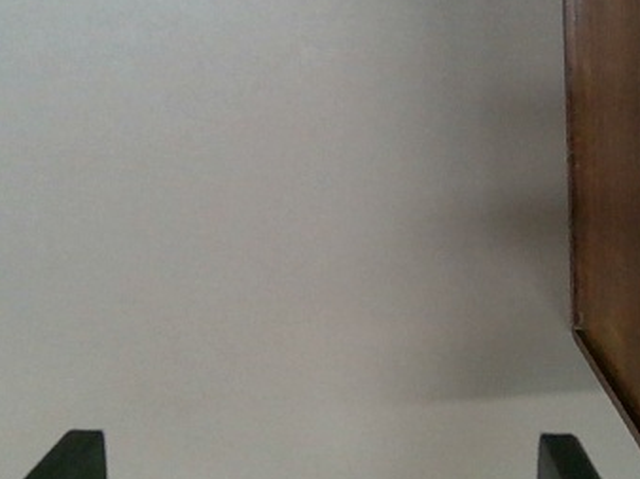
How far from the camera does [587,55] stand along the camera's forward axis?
534 mm

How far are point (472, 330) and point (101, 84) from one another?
40.1 cm

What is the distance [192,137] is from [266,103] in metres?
0.07

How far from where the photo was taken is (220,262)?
2.247ft

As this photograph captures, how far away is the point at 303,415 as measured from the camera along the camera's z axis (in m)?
0.72

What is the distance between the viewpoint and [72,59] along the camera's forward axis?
642 millimetres

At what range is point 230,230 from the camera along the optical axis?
0.68 meters

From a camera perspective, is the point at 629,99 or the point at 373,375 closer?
the point at 629,99

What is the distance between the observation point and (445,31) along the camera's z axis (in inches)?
23.90

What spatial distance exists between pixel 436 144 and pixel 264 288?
20.7cm

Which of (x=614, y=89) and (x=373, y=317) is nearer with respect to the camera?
(x=614, y=89)

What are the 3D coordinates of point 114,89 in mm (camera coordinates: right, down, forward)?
(-179, -131, 647)

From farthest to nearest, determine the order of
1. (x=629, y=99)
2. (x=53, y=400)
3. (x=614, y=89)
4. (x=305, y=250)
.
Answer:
(x=53, y=400) > (x=305, y=250) > (x=614, y=89) > (x=629, y=99)

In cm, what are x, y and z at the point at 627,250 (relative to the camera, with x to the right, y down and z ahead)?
(20.8, 0.8, 48.4)

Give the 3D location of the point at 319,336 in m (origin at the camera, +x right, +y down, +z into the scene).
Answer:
(0.000, 0.090, 0.698)

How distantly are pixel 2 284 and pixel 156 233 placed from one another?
157 mm

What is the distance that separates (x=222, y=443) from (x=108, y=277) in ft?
0.65

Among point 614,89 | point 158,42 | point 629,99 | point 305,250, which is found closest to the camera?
point 629,99

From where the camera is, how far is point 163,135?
0.66 meters

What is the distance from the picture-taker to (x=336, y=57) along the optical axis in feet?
2.04

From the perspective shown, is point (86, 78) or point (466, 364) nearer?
point (86, 78)

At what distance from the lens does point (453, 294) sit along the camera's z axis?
67.5cm

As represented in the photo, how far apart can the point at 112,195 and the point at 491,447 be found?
16.99 inches
